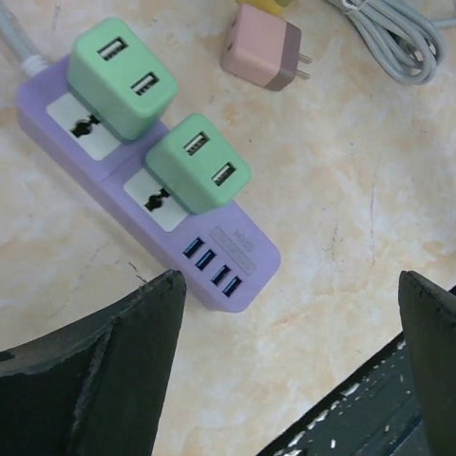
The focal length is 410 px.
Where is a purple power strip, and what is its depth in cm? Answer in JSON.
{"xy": [212, 244], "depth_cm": 22.8}
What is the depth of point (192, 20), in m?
0.27
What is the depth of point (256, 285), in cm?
23.9
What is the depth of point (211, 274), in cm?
22.6
